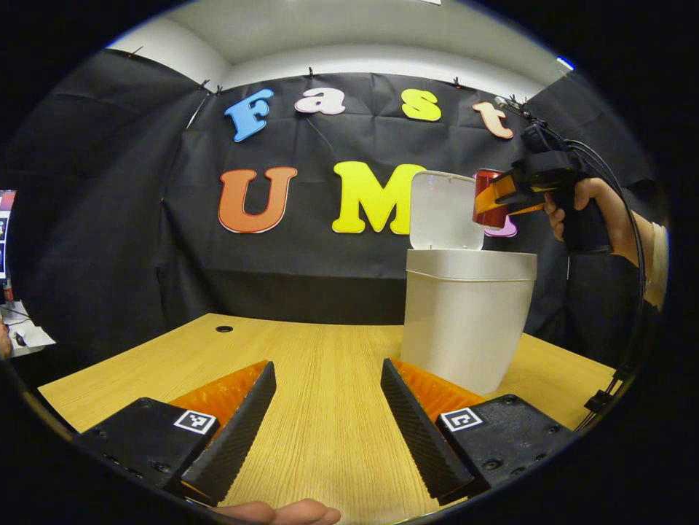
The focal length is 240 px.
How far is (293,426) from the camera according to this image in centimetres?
23.2

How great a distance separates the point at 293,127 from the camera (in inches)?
30.67

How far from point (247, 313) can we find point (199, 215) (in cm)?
44.7

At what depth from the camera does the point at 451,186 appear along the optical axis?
44.0 cm

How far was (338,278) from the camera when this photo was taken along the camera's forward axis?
75.8 cm

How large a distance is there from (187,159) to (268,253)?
590 millimetres

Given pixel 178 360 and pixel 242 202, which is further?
pixel 242 202

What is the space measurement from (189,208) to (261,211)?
294 mm

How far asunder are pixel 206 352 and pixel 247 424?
0.435m

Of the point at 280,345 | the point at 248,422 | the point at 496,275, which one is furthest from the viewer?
the point at 280,345

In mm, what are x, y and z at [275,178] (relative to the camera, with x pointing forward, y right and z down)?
(760, -262, -348)

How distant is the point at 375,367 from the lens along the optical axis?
429mm

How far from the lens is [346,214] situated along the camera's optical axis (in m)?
0.767

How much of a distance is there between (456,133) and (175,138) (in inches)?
48.32

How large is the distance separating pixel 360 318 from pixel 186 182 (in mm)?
881

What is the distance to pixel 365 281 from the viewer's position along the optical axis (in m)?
0.764

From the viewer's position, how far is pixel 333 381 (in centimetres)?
36.4

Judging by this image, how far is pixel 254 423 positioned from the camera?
8.4 centimetres

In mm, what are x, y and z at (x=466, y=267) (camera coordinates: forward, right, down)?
(273, 151, 7)

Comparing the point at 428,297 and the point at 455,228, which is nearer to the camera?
the point at 428,297

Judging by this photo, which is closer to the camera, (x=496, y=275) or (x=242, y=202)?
(x=496, y=275)

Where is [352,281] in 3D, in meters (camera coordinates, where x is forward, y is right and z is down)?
(0.761, 0.011, 0.072)

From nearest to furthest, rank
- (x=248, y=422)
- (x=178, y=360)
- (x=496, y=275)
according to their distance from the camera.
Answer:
1. (x=248, y=422)
2. (x=496, y=275)
3. (x=178, y=360)
